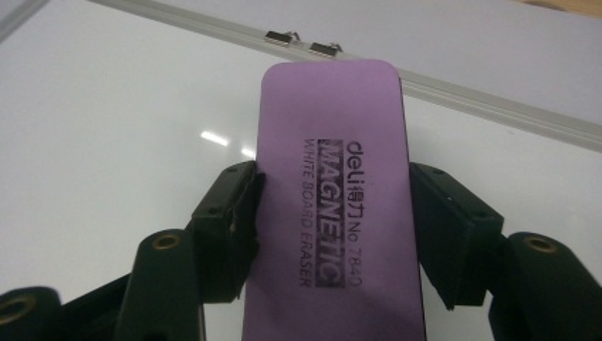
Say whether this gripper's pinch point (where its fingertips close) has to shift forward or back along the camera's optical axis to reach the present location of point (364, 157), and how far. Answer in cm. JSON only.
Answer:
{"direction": "back", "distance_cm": 2.3}

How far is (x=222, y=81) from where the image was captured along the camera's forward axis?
8.01 inches

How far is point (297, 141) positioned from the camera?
9.3cm

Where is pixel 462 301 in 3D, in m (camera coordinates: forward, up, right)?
(0.071, -0.030, 0.037)

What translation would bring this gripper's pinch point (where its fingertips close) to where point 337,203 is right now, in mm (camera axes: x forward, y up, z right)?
(-27, -3, 1)

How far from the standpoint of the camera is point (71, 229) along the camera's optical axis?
0.167 meters

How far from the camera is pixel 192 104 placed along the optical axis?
197 millimetres

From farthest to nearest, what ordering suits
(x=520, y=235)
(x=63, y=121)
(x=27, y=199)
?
(x=63, y=121) → (x=27, y=199) → (x=520, y=235)

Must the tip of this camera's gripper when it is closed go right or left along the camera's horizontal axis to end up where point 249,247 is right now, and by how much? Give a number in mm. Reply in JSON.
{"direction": "left", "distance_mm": 22}

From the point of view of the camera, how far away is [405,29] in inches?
8.89

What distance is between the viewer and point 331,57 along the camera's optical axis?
20.3 cm

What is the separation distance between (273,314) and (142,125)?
161mm

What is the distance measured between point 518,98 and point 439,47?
0.202 feet

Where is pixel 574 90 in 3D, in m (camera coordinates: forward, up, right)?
(0.193, 0.050, 0.173)

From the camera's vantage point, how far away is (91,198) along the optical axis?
0.571 feet

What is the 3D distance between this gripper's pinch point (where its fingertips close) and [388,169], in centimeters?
3.0

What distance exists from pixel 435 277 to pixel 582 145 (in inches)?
6.13

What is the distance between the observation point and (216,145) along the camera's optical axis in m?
0.183

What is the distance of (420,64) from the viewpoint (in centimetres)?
21.0

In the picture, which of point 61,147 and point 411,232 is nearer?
point 411,232

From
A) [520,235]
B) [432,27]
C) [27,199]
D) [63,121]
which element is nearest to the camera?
[520,235]

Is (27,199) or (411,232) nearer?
(411,232)

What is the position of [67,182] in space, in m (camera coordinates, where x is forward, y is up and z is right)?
(0.180, -0.007, -0.137)

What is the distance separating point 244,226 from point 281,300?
0.071 feet

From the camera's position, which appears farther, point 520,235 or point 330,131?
point 330,131

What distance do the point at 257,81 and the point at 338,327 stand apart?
6.38 inches

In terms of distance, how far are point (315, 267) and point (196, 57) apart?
185 millimetres
